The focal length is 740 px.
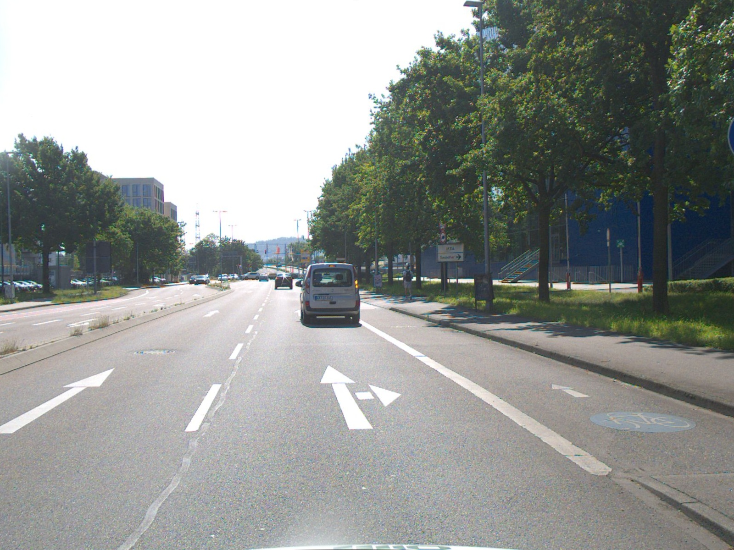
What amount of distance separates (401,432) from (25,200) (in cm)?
6135

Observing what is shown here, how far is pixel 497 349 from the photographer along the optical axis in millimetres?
14274

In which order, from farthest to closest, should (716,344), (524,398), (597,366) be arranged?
1. (716,344)
2. (597,366)
3. (524,398)

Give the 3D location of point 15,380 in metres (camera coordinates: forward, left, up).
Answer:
(10.55, 5.05, -1.45)

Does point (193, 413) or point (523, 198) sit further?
point (523, 198)

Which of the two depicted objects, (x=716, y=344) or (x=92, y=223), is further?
(x=92, y=223)

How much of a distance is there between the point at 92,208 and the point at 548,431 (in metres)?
64.6

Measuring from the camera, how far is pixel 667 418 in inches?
298

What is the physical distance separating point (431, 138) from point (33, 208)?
4308cm

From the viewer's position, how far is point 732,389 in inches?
339

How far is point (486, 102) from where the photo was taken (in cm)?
2196

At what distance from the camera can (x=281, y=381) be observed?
10478mm

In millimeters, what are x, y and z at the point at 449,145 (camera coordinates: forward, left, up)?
(31106, -3449, 5165)

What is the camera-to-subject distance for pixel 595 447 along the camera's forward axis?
651 centimetres

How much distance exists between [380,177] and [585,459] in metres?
44.8

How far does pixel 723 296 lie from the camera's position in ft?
84.7

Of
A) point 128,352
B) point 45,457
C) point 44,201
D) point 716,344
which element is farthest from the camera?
point 44,201

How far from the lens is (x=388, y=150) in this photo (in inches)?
1908

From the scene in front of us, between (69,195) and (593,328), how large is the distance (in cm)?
5674

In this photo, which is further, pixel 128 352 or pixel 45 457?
pixel 128 352

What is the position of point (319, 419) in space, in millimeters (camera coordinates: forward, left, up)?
(7727, 493, -1434)

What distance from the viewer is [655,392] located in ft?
30.2

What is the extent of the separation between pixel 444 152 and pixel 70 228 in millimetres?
44448
